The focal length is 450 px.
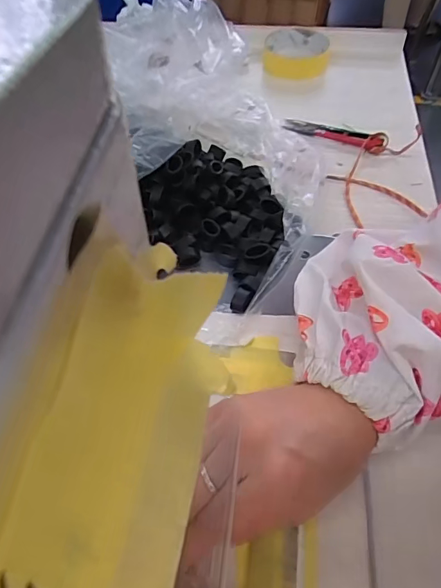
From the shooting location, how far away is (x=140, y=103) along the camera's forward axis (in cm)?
36.8

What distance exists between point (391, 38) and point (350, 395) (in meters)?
0.529

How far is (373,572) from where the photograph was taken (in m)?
0.233

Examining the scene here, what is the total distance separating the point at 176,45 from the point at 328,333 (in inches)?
10.83

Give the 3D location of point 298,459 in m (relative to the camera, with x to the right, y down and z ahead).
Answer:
(0.036, 0.076, 0.207)

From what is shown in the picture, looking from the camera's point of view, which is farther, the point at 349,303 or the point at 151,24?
the point at 151,24

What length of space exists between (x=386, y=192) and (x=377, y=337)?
220 mm

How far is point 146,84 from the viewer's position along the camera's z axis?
36.6cm

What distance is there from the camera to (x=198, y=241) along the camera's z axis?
364mm

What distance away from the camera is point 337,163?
17.51 inches

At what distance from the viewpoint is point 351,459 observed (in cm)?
22.4

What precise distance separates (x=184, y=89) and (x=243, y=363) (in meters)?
0.254

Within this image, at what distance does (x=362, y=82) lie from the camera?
1.854ft

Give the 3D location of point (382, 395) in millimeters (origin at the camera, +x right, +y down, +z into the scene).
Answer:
(85, 53, 235)

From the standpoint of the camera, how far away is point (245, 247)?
0.350 metres

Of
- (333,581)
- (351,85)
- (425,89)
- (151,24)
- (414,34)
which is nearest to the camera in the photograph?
(333,581)

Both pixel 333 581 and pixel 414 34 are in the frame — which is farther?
pixel 414 34

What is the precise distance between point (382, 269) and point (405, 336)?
0.160 feet

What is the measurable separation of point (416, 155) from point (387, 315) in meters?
0.267

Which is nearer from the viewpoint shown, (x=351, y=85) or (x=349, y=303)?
(x=349, y=303)

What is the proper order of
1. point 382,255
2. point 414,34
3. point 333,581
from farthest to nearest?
point 414,34, point 382,255, point 333,581

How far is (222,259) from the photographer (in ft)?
1.193

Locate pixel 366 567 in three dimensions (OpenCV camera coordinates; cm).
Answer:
(7.7, 14.3, 23.4)
